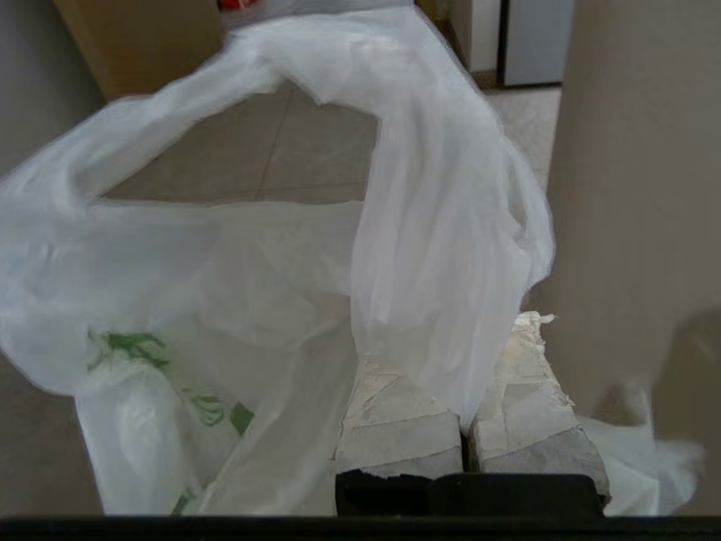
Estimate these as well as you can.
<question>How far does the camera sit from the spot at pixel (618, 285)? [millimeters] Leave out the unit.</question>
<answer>488</answer>
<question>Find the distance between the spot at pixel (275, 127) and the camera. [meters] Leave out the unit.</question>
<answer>1.787</answer>
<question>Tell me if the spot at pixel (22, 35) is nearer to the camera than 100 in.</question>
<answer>yes</answer>
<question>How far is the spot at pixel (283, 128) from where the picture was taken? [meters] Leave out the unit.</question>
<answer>1.770</answer>
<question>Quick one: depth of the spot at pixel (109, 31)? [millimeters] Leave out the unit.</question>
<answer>1497</answer>
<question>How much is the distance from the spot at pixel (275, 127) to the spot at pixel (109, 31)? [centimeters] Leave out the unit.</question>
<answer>55.7</answer>
